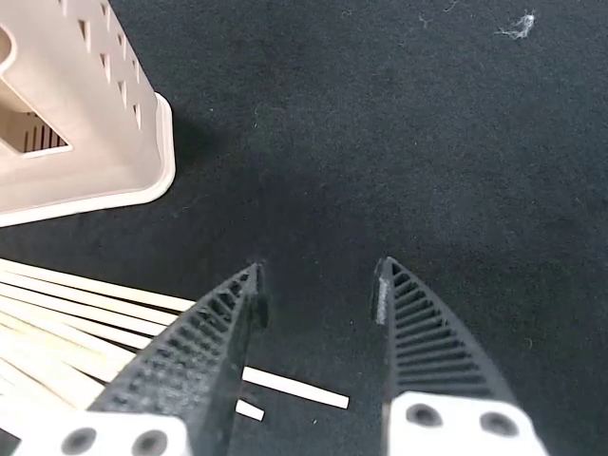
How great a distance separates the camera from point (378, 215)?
8.64 inches

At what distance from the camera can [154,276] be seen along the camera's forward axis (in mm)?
216

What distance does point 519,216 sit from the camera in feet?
0.701

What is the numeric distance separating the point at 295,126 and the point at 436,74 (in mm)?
86

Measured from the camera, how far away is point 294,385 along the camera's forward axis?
0.193 meters

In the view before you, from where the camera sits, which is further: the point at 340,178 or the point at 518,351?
the point at 340,178

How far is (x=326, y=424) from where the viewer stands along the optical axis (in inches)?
7.36

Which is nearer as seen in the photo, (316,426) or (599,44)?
(316,426)

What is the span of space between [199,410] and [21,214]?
0.638 ft

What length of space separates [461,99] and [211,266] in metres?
0.163

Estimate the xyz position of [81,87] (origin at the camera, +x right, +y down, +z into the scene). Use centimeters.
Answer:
(-7.8, -4.9, 15.6)

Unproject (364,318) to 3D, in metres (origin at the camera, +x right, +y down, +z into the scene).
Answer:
(0.031, 0.045, 0.202)

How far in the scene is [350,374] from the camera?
7.61 inches

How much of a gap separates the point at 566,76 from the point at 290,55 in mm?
156

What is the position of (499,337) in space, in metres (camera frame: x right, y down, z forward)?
(0.090, 0.052, 0.194)

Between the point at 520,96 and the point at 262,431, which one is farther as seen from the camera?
the point at 520,96

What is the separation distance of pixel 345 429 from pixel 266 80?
19.0cm

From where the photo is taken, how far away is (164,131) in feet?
0.782

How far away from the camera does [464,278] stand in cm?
20.5

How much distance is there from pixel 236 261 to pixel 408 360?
134 millimetres

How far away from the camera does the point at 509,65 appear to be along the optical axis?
0.806ft
